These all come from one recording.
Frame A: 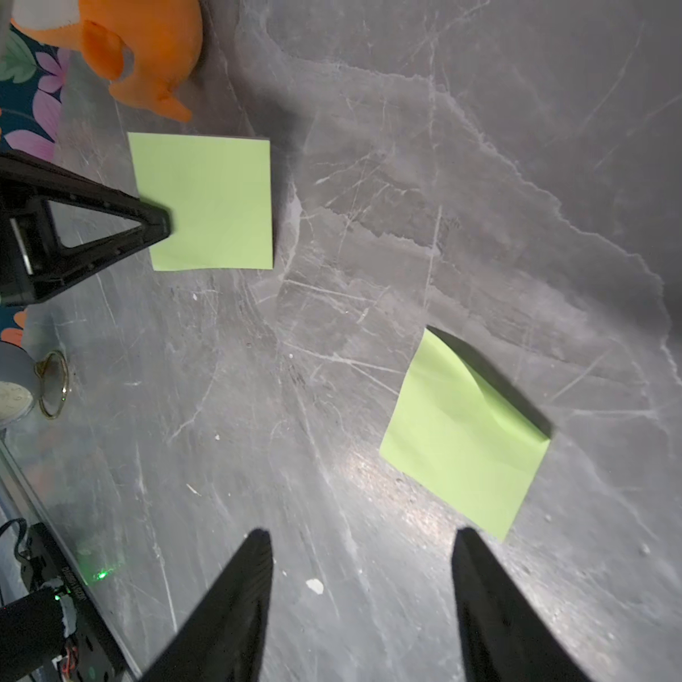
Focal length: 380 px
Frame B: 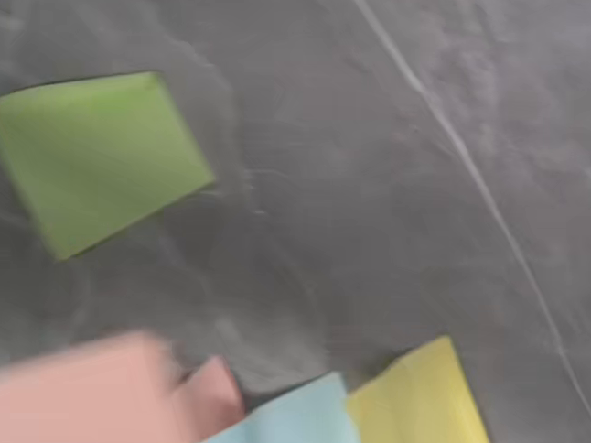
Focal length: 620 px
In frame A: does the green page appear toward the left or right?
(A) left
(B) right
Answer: A
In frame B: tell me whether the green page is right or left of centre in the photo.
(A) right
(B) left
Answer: B
